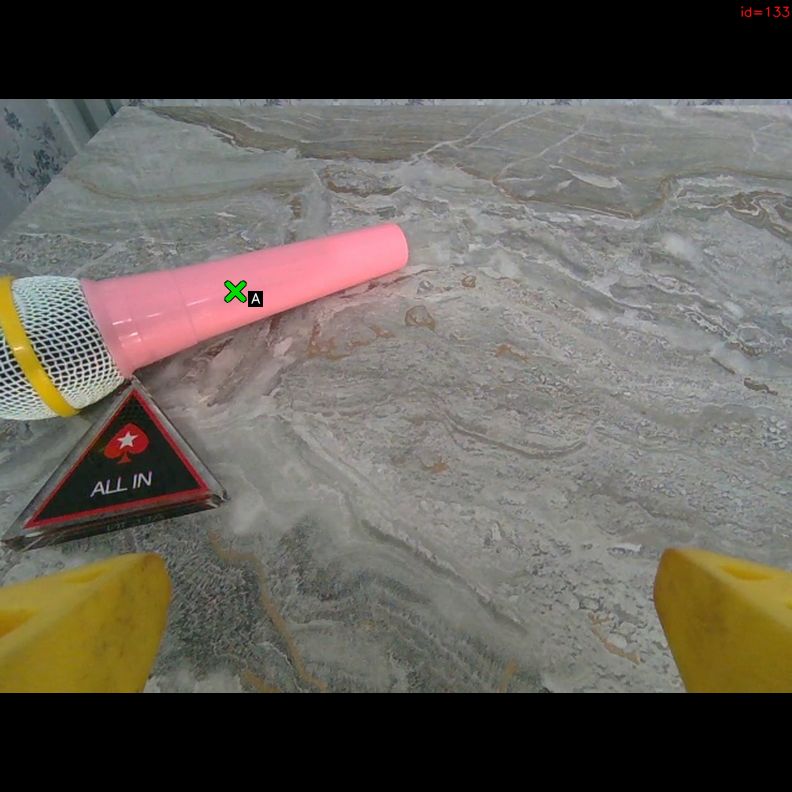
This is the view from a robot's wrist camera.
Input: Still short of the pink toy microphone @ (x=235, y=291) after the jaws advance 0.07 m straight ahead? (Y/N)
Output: Y
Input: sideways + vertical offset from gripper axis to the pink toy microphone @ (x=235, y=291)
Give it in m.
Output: 0.069 left; 0.026 up
